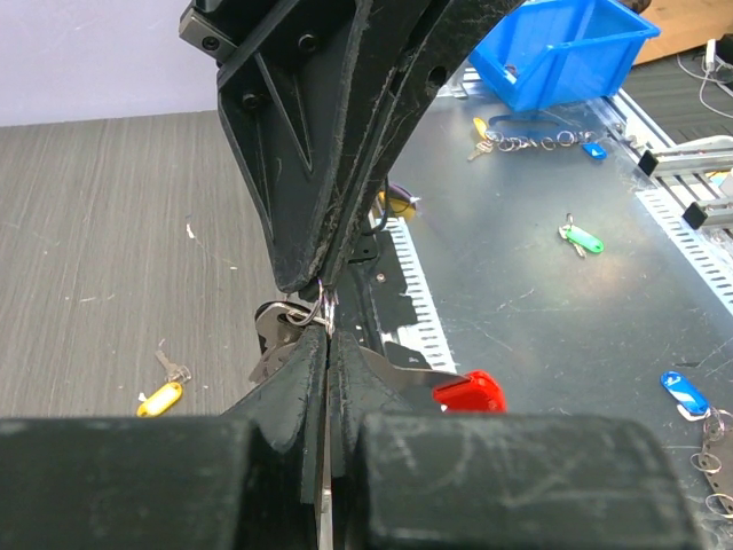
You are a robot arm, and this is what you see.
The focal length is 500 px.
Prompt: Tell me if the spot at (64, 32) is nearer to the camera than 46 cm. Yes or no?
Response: no

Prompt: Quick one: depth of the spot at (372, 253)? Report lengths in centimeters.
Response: 61.5 cm

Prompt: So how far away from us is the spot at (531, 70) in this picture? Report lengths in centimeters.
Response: 77.5 cm

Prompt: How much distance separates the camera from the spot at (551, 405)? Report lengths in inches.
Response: 19.8 in

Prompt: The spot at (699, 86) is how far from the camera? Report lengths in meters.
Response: 2.591 m

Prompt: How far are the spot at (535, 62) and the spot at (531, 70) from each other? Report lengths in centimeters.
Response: 1.2 cm

